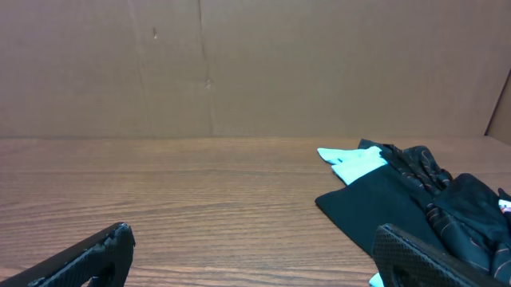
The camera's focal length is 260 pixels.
* **the black cloth seen at (373,203) side relative to gripper (left/right):** right
* **TCP approach offset of the black cloth seen at (373,203):** 23.4cm
